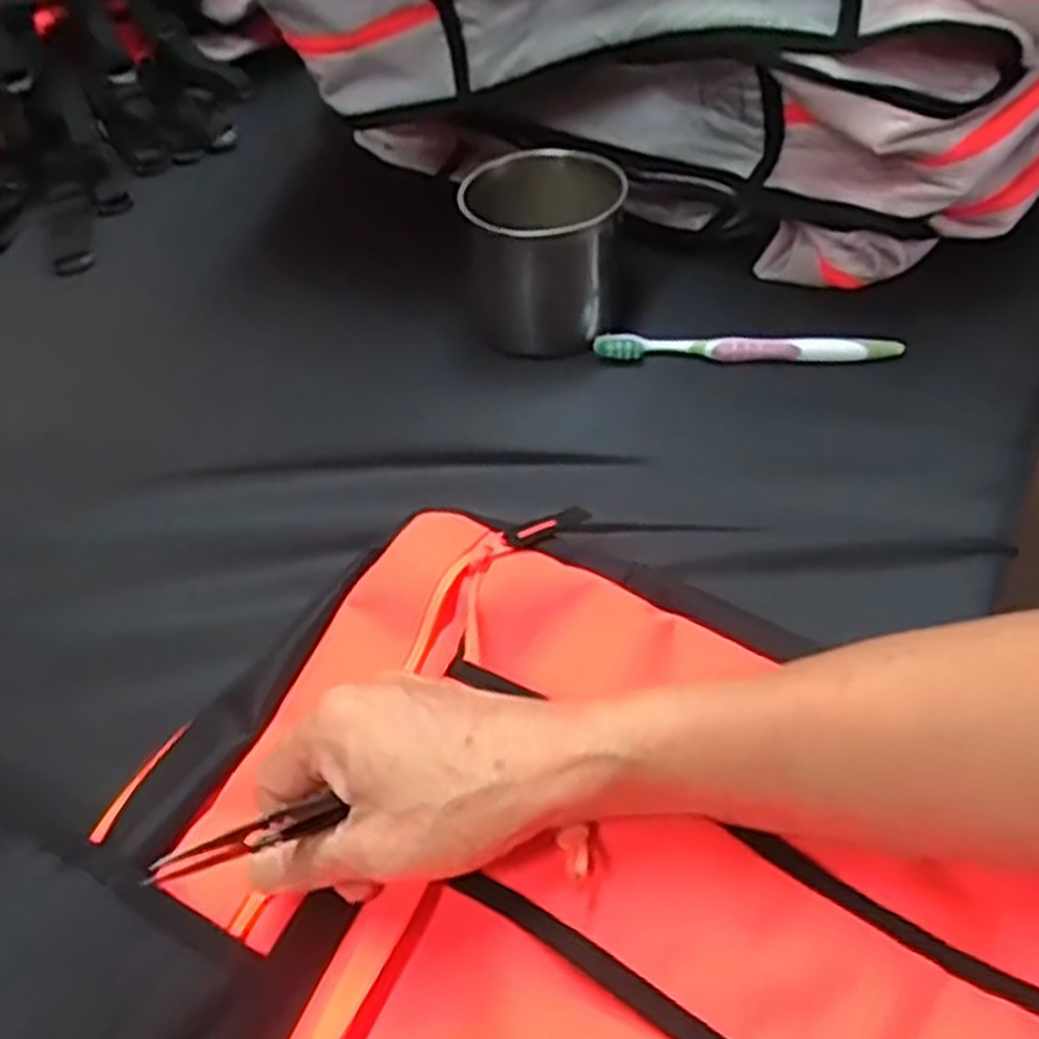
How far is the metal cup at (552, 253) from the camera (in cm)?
58.8
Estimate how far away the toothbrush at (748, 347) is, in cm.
56.7
